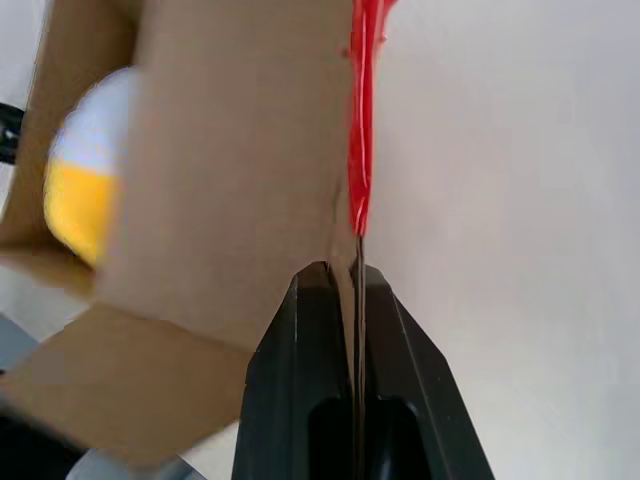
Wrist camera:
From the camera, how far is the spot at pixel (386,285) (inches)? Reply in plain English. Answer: The spot at pixel (386,285) has a depth from the camera of 3.0 in.
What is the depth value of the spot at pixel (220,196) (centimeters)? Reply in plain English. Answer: In camera coordinates, the spot at pixel (220,196) has a depth of 13.0 cm.
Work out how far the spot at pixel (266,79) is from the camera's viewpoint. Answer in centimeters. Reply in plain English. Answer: The spot at pixel (266,79) has a depth from the camera of 12.1 cm.
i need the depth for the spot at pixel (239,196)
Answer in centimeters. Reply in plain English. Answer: From the lens, the spot at pixel (239,196) is about 12.7 cm away.
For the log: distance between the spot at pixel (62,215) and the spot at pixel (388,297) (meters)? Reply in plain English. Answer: From the spot at pixel (62,215) to the spot at pixel (388,297) it is 0.160 m.
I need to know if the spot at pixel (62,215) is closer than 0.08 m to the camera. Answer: no
